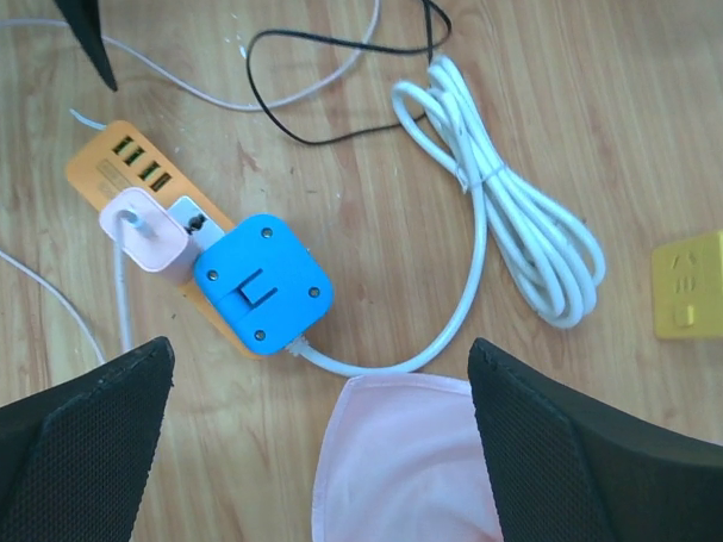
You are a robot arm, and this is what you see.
<question>If the pink plug gets towed away from the middle of the image, which side goes first, left or right? Format: JSON</question>
<answer>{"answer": "left"}</answer>
<question>If you faced the camera, which of your ears, left or right, would be nearer to the pink plug? Format: JSON</question>
<answer>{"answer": "right"}</answer>
<question>Once the photo is flipped left to right, which side of the frame holds the orange power strip, left or right? Format: JSON</question>
<answer>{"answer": "right"}</answer>
<question>Sliding the camera sideways to get the orange power strip out of the shot quickest, which way should it move, right or left? Format: JSON</question>
<answer>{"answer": "right"}</answer>
